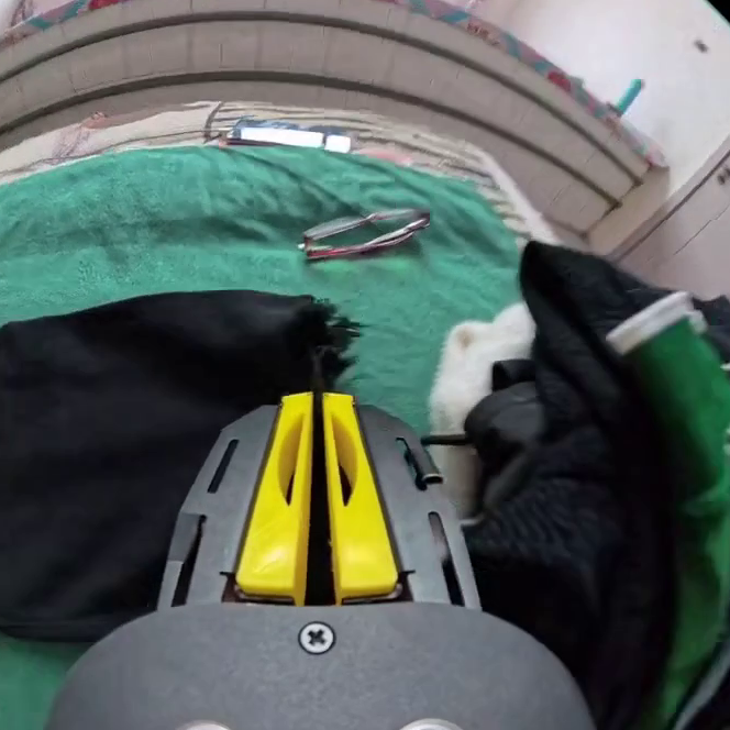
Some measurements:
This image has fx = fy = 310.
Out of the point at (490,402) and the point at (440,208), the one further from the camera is the point at (440,208).
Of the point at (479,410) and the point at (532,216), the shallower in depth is the point at (479,410).
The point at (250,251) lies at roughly 12.8 inches from the camera.
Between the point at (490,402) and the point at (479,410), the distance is 0.3 inches.
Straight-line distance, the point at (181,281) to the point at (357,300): 7.3 inches.
